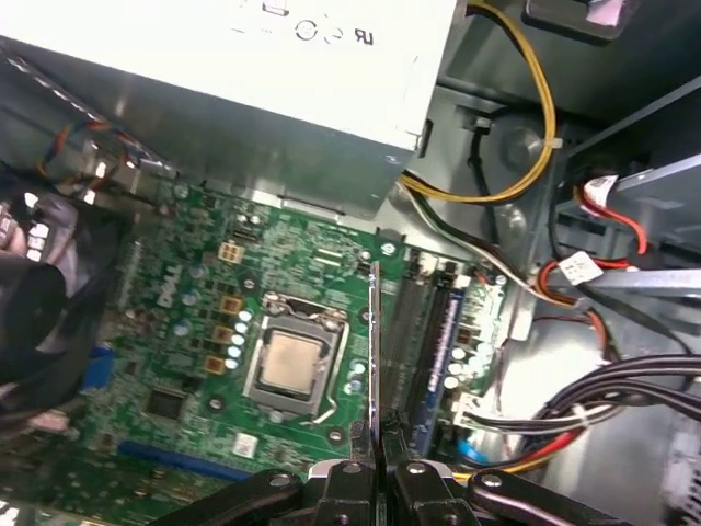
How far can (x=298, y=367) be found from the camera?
0.848 ft

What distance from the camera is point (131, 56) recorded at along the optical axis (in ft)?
0.41

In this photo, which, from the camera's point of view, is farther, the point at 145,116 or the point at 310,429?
the point at 310,429

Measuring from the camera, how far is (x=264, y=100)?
127 mm

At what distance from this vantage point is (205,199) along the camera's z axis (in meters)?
0.27

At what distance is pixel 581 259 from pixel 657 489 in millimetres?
205

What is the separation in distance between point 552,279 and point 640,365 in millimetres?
60

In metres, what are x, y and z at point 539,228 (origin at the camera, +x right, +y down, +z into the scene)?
(0.123, -0.026, 0.279)

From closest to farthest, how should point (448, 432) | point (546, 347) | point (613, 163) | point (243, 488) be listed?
1. point (243, 488)
2. point (613, 163)
3. point (448, 432)
4. point (546, 347)

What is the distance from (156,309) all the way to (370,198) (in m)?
0.15

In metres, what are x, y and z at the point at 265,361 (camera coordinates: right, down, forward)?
(-0.050, 0.055, 0.258)

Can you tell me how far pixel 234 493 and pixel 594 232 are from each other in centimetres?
26.9

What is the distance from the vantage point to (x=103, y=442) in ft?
0.84

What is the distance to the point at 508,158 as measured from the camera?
0.28 metres

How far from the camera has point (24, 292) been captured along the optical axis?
157 mm

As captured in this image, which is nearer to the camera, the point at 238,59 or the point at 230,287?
the point at 238,59

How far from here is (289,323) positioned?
0.26m

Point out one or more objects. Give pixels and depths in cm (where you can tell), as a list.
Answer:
- blue stick [445,344]: 25.0 cm
- board [376,340]
- silver processor socket [290,367]: 25.8 cm
